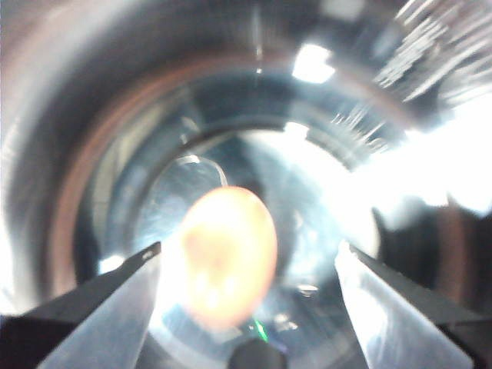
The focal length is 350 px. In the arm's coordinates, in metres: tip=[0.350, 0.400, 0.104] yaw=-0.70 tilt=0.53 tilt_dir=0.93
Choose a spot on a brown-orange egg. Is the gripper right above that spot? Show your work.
Brown-orange egg: at (226, 257)
Going straight down, the gripper lands at: (251, 250)
Gap right in the image ≈ -0.009 m
Gap up in the image ≈ -0.003 m
Image right, in the arm's axes = (cos(yaw), sin(yaw)) = (cos(-0.70), sin(-0.70)) = (0.765, -0.644)
Image up, in the arm's axes = (-sin(yaw), cos(yaw)) = (0.644, 0.765)
Move = gap right · image right + gap up · image up = -0.009 · (0.765, -0.644) + (-0.003) · (0.644, 0.765) = (-0.009, 0.004) m
Target = tip + move = (0.350, 0.400) + (-0.009, 0.004) = (0.341, 0.404) m
Distance to move = √((-0.009)² + 0.004²) = 0.010 m
Lined up (within 0.02 m)? 0.010 < 0.02, so yes
